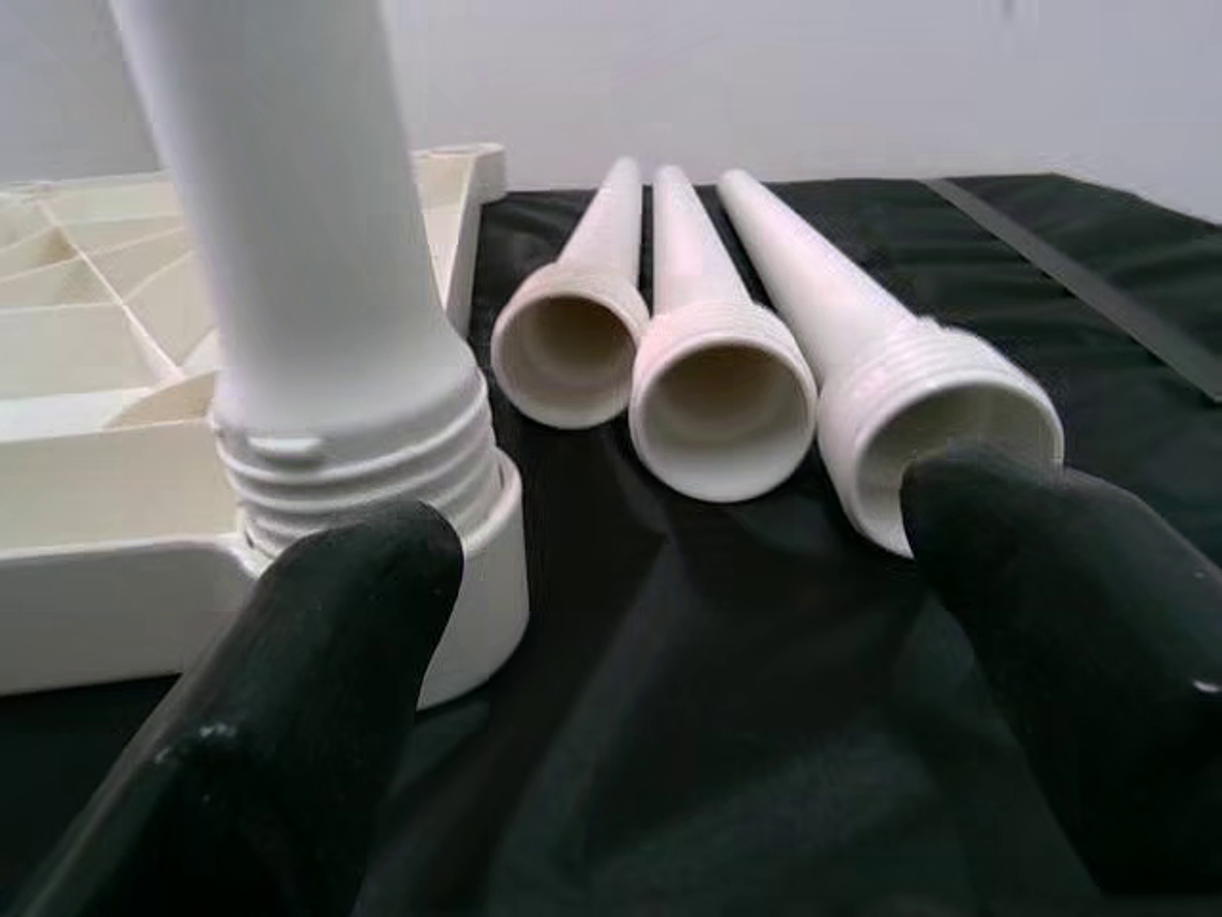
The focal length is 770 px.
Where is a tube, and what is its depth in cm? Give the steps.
Pixel: (715, 419)
Edge pixels: (648, 329), (796, 345)
Apparent size = sqrt((796 - 648)^2 + (345 - 329)^2) = 149 px
Actual size: about 4.4 cm
Distance from the camera = focal length * actual size / apparent size = 770 * 4.4 / 149 = 22.7 cm
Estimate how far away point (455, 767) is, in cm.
14.5
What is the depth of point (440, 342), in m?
0.14
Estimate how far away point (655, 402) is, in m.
0.22
